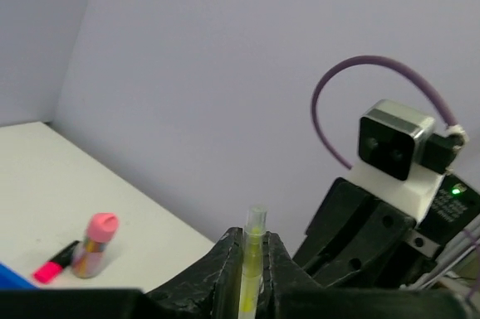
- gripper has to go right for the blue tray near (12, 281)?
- No
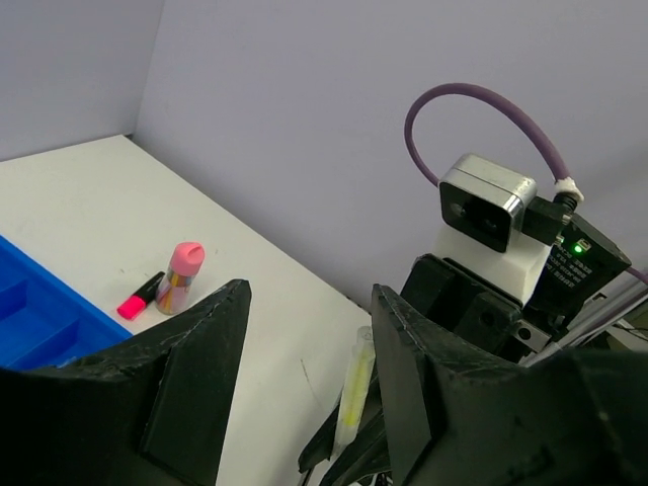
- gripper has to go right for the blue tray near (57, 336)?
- No
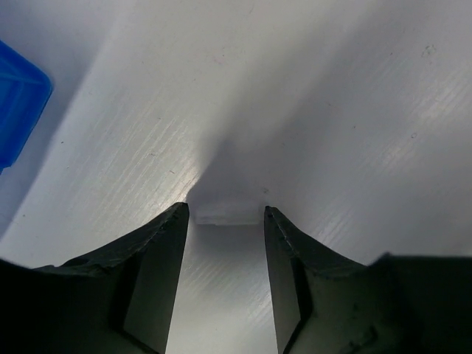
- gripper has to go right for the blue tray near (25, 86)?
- No
